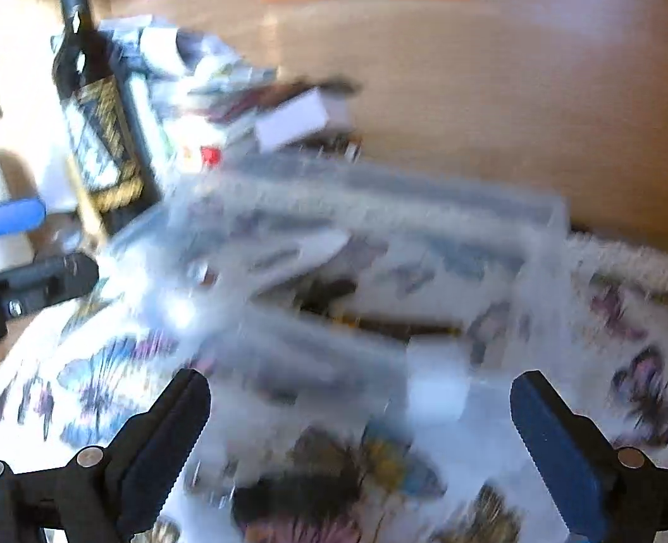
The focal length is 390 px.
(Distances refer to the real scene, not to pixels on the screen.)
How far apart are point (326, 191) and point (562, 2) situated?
10.74 inches

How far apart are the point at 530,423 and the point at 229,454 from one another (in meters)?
0.15

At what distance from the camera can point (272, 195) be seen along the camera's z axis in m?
0.34

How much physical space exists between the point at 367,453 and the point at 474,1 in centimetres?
35.2

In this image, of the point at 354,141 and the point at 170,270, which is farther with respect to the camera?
the point at 354,141

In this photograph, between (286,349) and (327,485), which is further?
(286,349)

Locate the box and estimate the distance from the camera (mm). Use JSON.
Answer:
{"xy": [369, 207], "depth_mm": 342}

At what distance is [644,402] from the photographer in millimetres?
177

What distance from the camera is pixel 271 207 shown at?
0.34m

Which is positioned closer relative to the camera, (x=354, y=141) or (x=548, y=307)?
(x=548, y=307)

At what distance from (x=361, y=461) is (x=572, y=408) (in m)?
0.13

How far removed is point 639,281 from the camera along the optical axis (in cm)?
25.6

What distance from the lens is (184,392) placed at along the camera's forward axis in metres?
0.10

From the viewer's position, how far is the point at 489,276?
27.9 cm

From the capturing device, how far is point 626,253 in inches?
10.75

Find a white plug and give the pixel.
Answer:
(436, 384)

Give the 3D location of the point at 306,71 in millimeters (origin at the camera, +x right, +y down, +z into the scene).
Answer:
(-31, -207, 370)

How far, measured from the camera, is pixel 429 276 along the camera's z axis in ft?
0.93

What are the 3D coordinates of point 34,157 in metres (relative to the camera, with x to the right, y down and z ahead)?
(-0.355, -0.132, 0.346)
